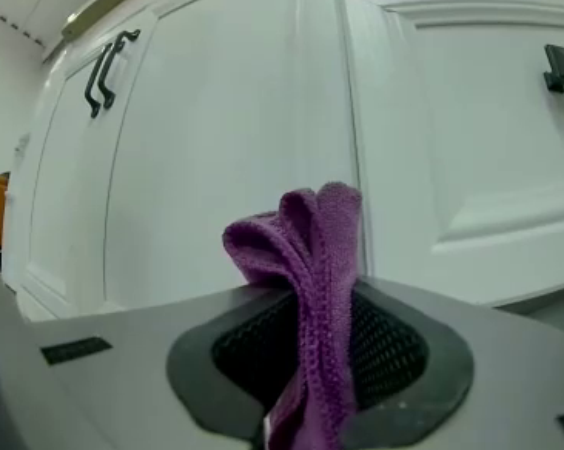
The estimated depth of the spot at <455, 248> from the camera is 0.096 meters.
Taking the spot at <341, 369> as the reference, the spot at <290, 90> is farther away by 0.046 meters.
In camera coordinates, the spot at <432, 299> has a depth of 0.076 meters.
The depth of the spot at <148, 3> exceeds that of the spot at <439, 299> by 0.164 meters.
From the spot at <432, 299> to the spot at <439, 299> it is 0.003 meters.
